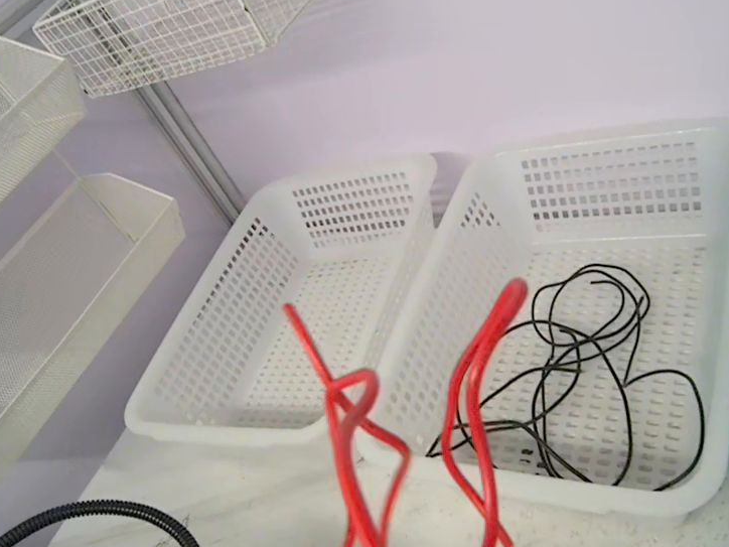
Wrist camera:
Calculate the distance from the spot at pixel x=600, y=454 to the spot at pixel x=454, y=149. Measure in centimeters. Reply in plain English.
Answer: It's about 37.4cm.
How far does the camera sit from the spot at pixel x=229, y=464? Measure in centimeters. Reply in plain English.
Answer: Around 71.9cm.
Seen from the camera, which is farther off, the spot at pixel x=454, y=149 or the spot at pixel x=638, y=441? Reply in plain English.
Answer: The spot at pixel x=454, y=149, it's more distant.
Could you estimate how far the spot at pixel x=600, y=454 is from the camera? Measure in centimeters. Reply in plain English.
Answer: Approximately 52.8cm.
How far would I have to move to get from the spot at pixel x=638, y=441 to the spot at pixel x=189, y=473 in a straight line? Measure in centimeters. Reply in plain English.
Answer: That's roughly 46.5cm.
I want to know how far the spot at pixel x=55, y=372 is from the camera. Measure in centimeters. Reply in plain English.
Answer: Depth: 67.0cm.
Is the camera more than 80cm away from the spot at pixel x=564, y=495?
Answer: No.
